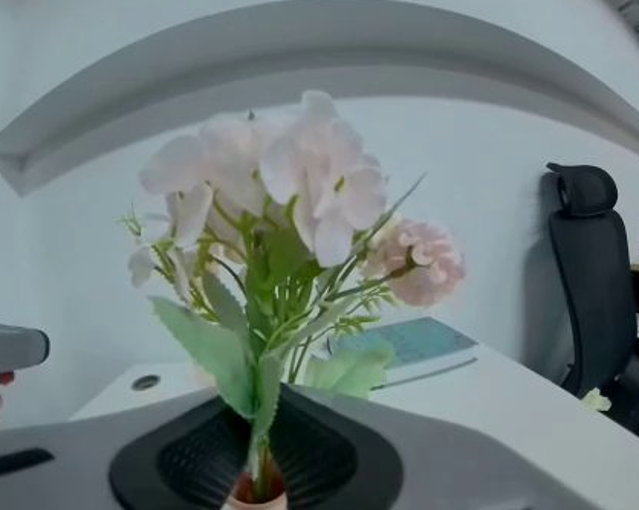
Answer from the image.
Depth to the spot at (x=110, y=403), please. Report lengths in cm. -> 26.9 centimeters
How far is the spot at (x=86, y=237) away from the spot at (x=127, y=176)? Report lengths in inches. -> 8.4 inches
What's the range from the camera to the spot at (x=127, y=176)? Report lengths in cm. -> 44.3 centimeters
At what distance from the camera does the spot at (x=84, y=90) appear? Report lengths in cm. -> 32.4 centimeters
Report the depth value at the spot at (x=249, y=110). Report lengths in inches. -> 19.3 inches
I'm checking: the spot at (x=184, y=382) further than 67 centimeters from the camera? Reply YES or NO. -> NO
